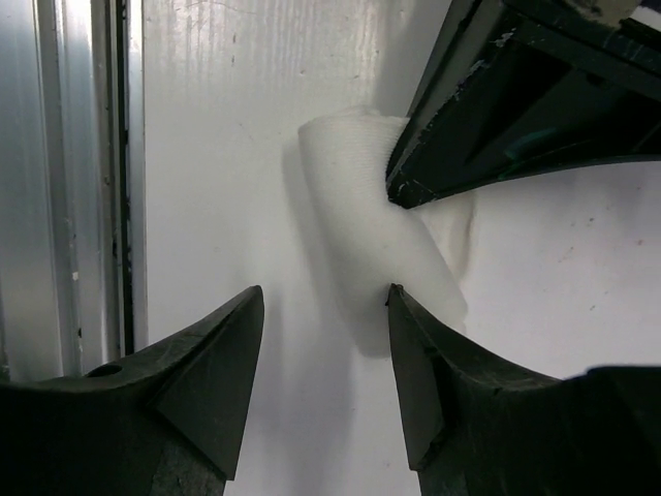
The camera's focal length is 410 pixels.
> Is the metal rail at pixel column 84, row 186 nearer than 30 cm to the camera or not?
Yes
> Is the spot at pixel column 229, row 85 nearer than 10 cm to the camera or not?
No
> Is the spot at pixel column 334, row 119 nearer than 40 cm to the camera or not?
Yes
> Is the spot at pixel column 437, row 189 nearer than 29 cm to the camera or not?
Yes
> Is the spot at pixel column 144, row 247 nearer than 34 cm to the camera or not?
Yes
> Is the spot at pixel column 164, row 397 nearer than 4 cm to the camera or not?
No
